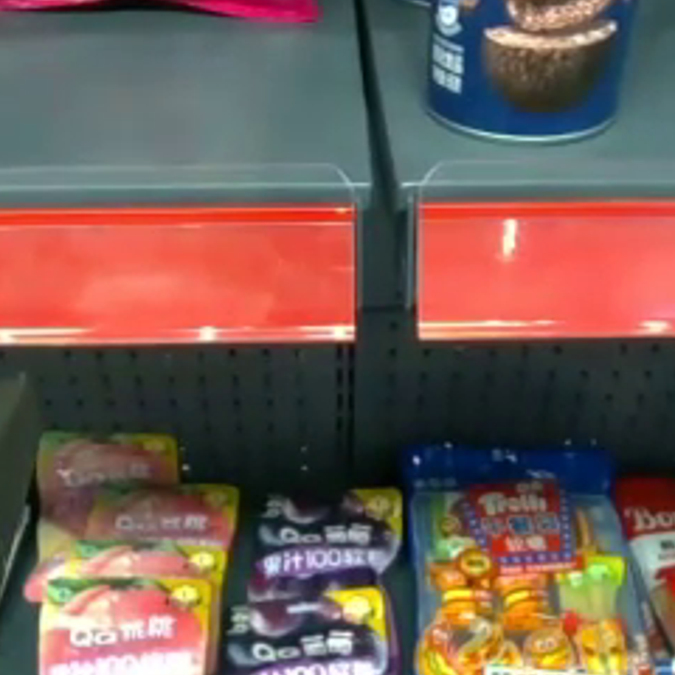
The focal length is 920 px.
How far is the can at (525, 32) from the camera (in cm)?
28.5
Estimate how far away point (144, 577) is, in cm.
63.4
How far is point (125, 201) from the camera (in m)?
0.27
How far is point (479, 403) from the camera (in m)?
0.71
